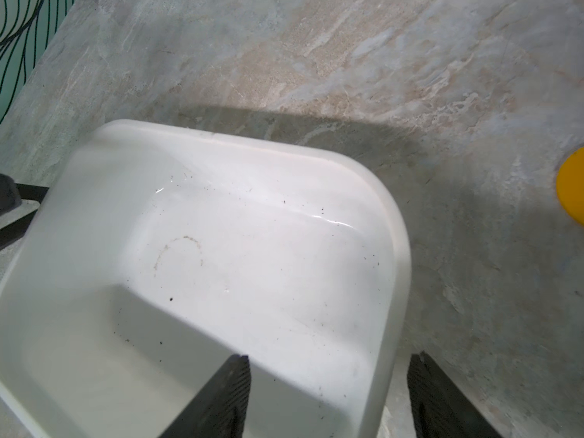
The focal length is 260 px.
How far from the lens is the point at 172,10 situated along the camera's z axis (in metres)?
0.32

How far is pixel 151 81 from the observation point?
0.30 m

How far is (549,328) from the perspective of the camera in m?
0.11

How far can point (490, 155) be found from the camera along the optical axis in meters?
0.14

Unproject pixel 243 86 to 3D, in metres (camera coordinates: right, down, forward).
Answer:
(-0.041, -0.110, 0.239)

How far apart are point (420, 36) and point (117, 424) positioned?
309mm

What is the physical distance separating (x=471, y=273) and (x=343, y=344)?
8.1 cm

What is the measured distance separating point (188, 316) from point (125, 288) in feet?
0.23

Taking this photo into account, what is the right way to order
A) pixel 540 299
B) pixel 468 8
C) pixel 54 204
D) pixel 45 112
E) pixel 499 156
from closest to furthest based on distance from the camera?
pixel 540 299, pixel 499 156, pixel 468 8, pixel 54 204, pixel 45 112

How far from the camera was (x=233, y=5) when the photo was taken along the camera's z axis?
0.900 ft

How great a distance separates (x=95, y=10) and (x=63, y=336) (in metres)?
0.42

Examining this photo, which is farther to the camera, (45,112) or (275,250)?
(45,112)

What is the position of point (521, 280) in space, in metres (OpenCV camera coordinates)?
(0.120, 0.030, 0.122)

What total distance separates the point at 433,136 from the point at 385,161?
33 millimetres

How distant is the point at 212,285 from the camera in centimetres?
19.6

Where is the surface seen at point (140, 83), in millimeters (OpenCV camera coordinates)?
(-161, -136, 303)

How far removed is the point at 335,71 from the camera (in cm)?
20.2

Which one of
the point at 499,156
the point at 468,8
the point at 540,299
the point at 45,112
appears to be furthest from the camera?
the point at 45,112

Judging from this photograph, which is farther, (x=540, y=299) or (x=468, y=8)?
(x=468, y=8)

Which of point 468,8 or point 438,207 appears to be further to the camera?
point 468,8

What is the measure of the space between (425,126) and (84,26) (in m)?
0.49

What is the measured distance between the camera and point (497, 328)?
122 millimetres

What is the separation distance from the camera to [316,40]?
0.714ft
